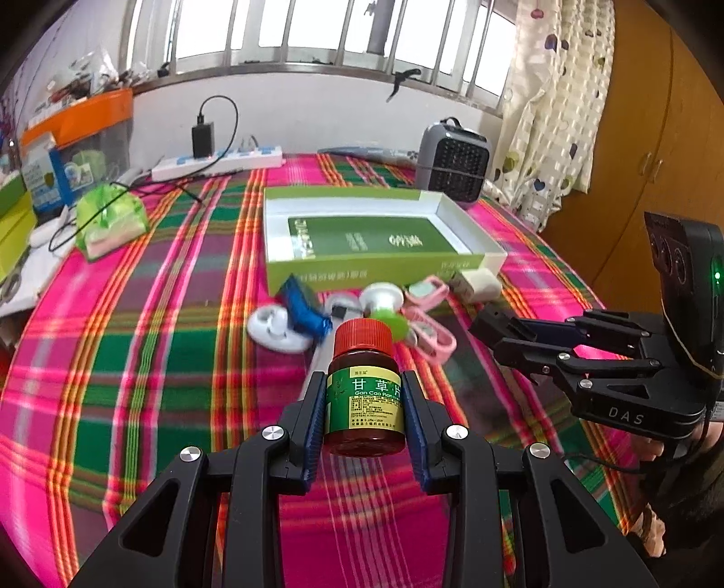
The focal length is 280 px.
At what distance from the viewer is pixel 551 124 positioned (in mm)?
589

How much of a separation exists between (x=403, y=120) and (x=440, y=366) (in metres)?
0.725

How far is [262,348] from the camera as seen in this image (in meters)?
0.181

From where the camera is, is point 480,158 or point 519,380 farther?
point 480,158

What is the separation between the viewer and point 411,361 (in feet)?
0.638

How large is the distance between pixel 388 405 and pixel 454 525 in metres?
0.053

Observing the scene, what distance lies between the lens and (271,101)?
0.514m

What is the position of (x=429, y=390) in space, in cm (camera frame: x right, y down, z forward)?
(4.6, 5.6, 17.9)

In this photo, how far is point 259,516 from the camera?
4.6 centimetres

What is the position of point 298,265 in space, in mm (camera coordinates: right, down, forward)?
(-46, -31, 201)

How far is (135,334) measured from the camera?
0.165 meters

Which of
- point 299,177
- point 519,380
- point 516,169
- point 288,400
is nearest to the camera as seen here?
point 288,400

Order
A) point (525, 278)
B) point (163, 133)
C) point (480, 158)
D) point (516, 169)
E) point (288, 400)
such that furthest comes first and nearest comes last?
point (516, 169) > point (163, 133) > point (480, 158) > point (525, 278) > point (288, 400)

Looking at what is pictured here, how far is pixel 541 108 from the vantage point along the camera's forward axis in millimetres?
496

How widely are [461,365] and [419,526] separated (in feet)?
0.396

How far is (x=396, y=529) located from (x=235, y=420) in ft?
0.359

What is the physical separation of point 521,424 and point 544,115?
2.655ft

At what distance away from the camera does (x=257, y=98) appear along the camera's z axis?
0.494m

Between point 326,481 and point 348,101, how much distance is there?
76.1 centimetres

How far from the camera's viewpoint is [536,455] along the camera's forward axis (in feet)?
0.199

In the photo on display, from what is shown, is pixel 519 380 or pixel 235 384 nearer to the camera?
pixel 235 384

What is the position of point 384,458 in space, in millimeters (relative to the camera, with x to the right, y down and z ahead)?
(13, 86, 142)

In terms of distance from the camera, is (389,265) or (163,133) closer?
(389,265)
